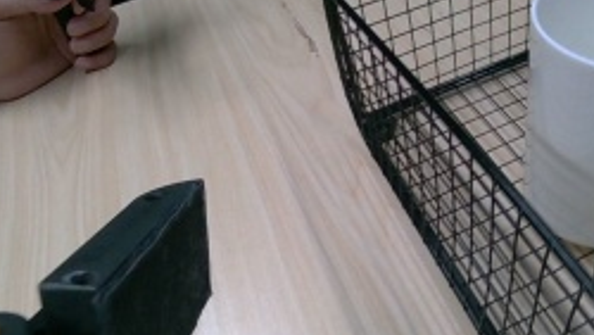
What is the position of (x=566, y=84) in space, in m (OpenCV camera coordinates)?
(0.090, -0.028, 0.163)

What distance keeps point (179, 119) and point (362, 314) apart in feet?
0.672

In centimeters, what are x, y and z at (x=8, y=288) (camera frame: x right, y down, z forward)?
(-16.1, 6.8, 30.6)

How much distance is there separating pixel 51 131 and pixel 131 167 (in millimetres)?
94

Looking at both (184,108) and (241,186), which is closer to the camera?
(241,186)

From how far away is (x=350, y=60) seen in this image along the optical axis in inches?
11.36

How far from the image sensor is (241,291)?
0.864 feet

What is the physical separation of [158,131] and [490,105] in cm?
22.4

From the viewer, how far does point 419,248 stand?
25.3 cm

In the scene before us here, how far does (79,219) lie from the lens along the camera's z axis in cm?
33.0

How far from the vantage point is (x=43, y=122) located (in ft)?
1.357

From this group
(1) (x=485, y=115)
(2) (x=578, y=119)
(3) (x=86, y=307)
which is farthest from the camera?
(1) (x=485, y=115)

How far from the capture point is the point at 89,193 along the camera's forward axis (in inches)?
13.57

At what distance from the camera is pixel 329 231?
275mm

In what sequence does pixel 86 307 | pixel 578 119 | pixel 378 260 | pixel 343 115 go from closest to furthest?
pixel 86 307
pixel 578 119
pixel 378 260
pixel 343 115

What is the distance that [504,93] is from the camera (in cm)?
31.1

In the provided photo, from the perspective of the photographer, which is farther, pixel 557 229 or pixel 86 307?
pixel 557 229

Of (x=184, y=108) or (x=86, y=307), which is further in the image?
(x=184, y=108)

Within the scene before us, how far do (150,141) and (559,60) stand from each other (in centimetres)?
27.7

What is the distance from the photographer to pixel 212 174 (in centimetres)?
32.7

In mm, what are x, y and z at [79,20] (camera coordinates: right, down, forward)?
(-164, -112, 412)

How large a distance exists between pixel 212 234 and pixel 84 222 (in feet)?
0.291

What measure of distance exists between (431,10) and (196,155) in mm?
211
